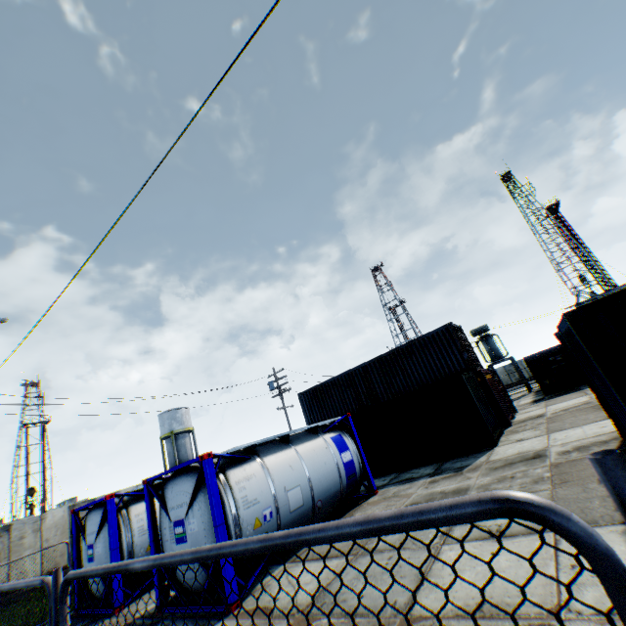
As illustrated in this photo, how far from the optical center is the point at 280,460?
9133mm

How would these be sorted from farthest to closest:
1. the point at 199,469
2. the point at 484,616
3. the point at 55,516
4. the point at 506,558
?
the point at 55,516 > the point at 199,469 > the point at 506,558 > the point at 484,616

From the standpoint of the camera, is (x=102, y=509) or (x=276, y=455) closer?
(x=276, y=455)

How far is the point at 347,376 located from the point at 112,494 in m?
14.6

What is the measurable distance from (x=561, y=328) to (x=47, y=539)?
24.4 m

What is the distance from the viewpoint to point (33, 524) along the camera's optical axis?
16.3m

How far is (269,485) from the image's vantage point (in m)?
8.28

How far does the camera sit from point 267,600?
20.3 feet

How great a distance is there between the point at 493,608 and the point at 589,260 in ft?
211

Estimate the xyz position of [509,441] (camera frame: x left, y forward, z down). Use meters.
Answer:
(-7.77, 12.40, 5.09)

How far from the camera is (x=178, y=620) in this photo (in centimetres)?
671

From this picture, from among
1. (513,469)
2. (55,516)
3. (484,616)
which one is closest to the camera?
(484,616)

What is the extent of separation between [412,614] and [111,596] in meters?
9.52

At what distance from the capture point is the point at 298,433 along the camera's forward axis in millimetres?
11062

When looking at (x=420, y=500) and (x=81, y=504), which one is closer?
(x=420, y=500)

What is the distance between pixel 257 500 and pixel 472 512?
27.0 feet

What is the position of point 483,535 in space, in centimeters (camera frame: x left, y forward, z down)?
(-308, 566, 402)

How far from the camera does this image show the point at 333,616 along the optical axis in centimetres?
482

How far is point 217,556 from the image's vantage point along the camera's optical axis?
1486 mm

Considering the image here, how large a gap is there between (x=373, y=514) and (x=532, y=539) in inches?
230

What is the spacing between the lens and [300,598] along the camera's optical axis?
577 centimetres

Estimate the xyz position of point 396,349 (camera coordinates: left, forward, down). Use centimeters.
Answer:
(-526, 1970, 231)

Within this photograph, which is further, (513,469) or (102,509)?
(102,509)
